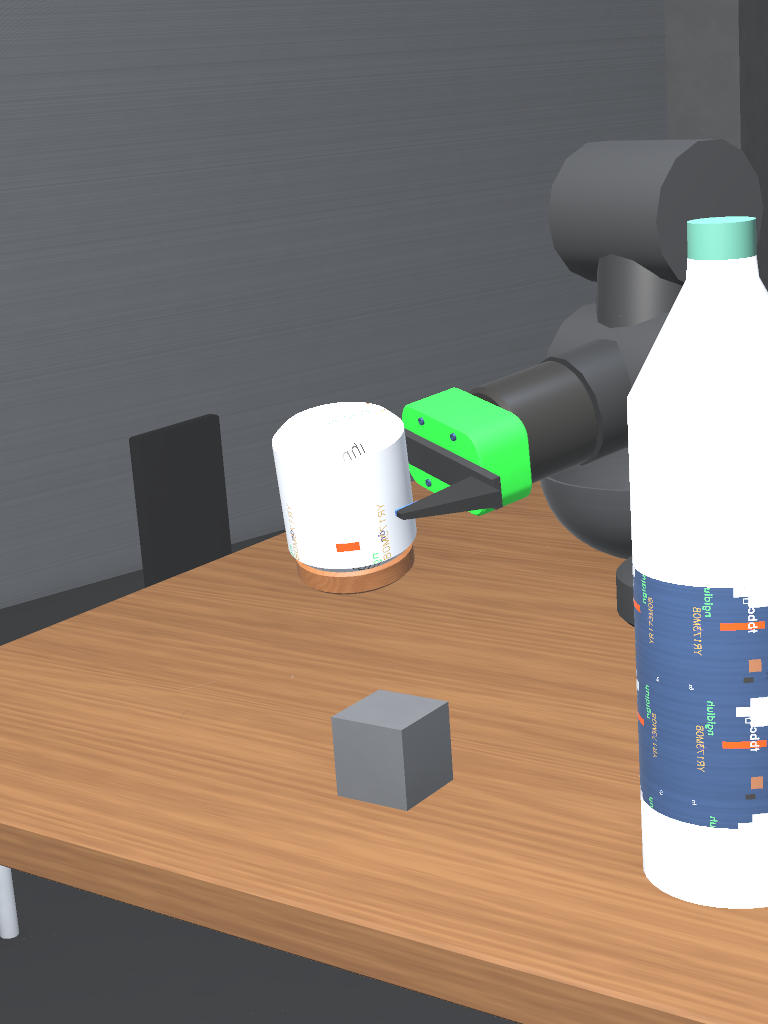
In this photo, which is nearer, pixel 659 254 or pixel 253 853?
pixel 253 853

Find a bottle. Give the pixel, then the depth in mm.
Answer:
(704, 577), 754 mm

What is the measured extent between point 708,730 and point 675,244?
397 mm

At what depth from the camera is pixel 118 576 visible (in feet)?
14.48

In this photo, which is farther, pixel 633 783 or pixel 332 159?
pixel 332 159

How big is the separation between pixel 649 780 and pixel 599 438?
31.6cm

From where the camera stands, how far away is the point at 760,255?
9.405ft

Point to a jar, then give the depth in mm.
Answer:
(345, 496), 973 mm

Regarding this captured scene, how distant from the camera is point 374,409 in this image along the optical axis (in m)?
1.01

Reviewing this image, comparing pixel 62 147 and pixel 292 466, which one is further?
pixel 62 147

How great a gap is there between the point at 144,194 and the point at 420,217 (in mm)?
944

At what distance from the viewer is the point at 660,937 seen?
0.77 m

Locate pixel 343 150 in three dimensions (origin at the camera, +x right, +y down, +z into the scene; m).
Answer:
(-0.111, -0.994, 4.710)

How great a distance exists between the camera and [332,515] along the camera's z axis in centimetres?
97.9

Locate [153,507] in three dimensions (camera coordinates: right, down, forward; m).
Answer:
(-0.506, -0.010, 3.760)

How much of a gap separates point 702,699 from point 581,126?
187.01 inches

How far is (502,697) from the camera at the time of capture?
107.6 cm

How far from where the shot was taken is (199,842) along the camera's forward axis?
90.0 centimetres

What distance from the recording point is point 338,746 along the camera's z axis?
3.073 ft
